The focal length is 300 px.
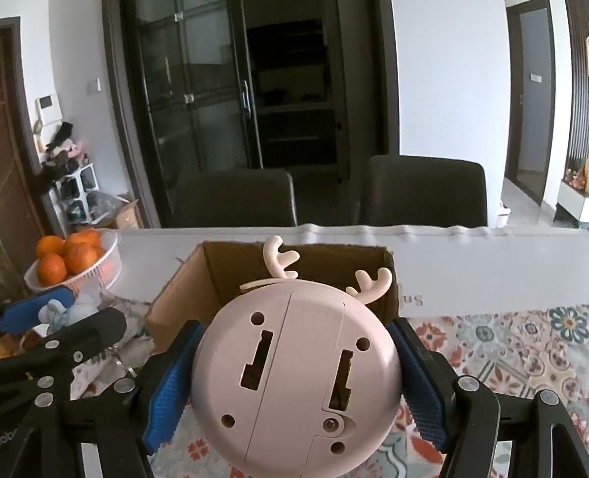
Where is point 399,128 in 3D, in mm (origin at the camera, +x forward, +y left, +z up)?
(1309, -493, 523)

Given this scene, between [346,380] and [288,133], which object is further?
[288,133]

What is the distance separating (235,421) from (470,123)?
156.9 centimetres

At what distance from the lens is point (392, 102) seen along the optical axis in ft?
4.111

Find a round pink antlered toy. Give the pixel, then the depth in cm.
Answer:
[298, 385], 8.1 cm

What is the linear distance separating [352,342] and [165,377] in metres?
0.057

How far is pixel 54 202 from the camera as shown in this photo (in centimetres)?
158.8

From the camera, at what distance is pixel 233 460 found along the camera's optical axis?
0.241ft

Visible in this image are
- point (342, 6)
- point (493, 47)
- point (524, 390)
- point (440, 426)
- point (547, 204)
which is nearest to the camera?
point (440, 426)

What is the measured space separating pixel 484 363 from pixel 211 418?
0.393 m

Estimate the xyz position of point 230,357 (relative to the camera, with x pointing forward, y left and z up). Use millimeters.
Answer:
(85, 19, -36)

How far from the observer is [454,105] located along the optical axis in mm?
1200

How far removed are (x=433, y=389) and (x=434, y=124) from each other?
58.00 inches

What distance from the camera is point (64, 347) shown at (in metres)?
0.091

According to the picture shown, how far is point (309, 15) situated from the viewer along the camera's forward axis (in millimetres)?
1315

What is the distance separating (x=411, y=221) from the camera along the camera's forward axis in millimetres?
821

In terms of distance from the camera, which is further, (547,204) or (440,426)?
(547,204)

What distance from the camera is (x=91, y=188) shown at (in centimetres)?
166.8
